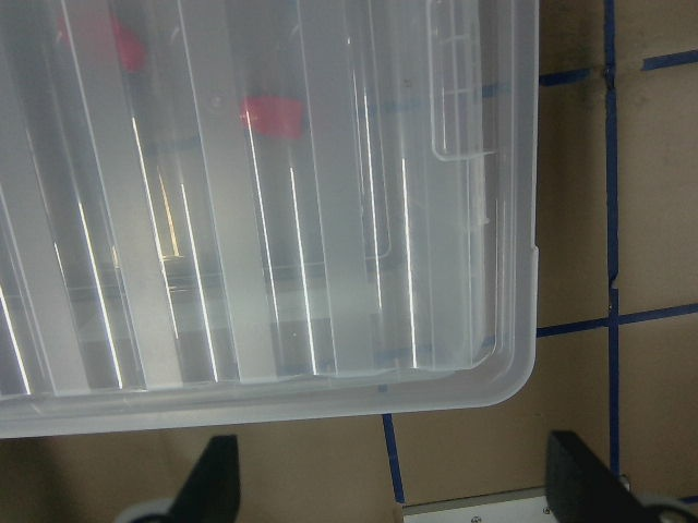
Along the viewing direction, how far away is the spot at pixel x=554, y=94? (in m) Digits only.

0.441

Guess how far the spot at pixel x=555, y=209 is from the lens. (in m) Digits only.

0.471

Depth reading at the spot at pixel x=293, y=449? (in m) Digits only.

0.544

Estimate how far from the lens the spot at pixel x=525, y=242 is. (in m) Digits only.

0.279

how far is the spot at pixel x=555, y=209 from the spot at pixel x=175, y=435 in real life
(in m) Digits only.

0.447

